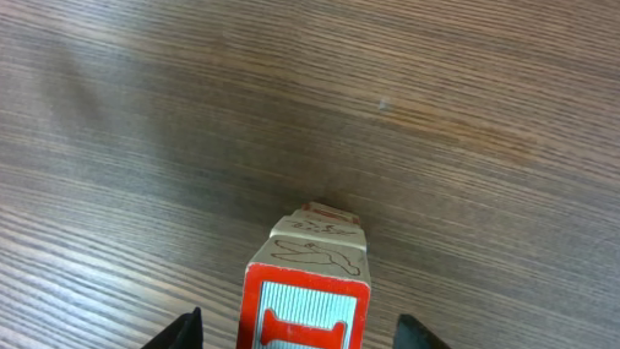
Estimate how far from the lens the point at (221, 214) is.
24.8 centimetres

Give me the depth of the point at (14, 152).
25.8 centimetres

Give me the range from the camera to the point at (511, 127).
23.0 centimetres

Tell me the distance from the camera to the point at (588, 348).
23.4 centimetres

For this image, determine the depth of the point at (230, 203).
24.7 centimetres

how far away is the point at (223, 274) from the camera in this shot
25.1 centimetres

How far is the point at (588, 348) away from the point at (221, 214)?
23.4 centimetres

